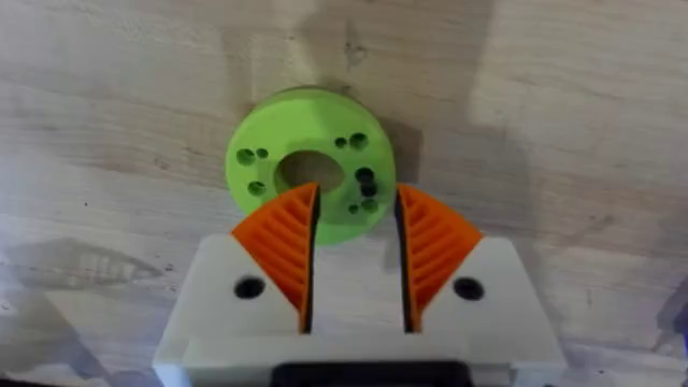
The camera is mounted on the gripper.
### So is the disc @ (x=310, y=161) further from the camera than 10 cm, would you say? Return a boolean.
true

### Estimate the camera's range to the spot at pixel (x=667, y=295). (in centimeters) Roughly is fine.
26

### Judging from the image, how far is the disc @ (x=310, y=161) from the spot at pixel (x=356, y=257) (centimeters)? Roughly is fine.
7

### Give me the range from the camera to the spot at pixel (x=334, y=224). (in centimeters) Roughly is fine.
22

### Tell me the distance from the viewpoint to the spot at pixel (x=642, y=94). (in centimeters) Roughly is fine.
19

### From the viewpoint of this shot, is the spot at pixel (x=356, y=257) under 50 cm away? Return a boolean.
true

